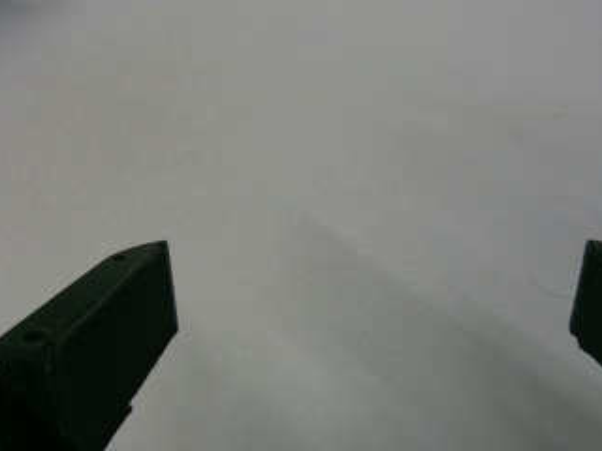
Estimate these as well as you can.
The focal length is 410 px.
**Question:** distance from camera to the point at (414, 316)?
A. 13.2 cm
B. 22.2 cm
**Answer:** A

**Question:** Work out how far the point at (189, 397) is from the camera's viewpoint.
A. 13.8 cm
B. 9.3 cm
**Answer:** A

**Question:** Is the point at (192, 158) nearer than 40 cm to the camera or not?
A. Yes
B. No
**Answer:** A

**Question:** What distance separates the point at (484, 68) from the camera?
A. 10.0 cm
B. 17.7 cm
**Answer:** B

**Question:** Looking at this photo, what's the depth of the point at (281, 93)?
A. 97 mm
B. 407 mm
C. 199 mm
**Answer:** C

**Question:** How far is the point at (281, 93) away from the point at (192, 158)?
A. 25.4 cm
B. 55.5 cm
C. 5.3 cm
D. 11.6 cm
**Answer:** C

